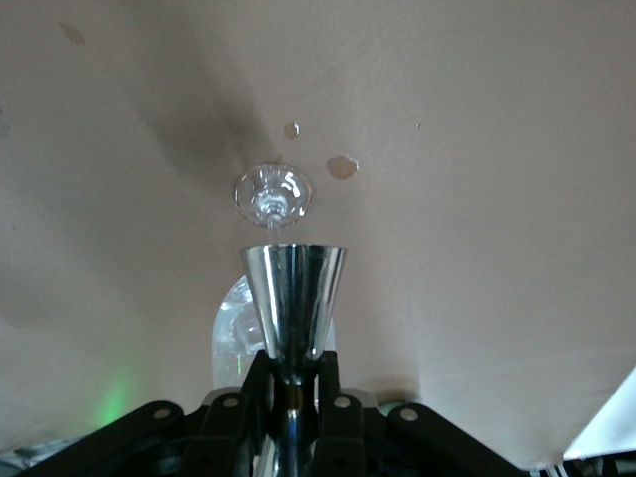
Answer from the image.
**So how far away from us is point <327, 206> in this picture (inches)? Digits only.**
14.3

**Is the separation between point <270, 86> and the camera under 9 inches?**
No

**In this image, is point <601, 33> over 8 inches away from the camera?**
Yes

